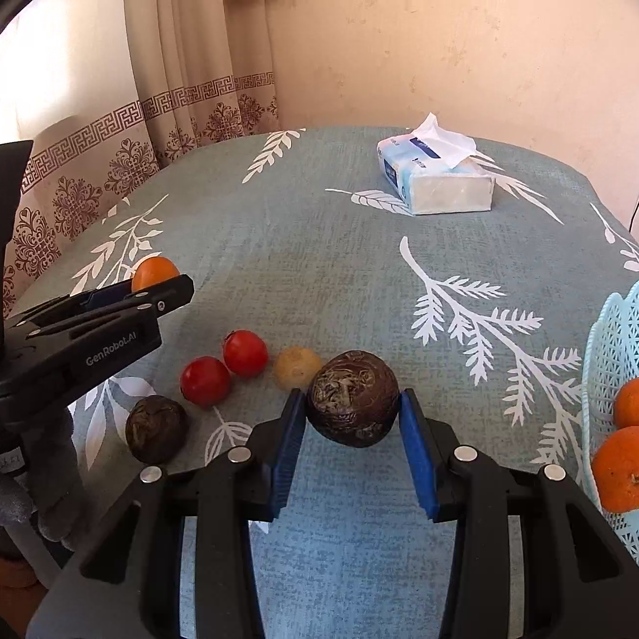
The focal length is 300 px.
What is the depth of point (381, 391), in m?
0.114
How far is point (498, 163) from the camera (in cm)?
35.7
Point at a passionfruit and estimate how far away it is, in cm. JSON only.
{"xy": [351, 398], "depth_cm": 11.0}
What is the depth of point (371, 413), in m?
0.110
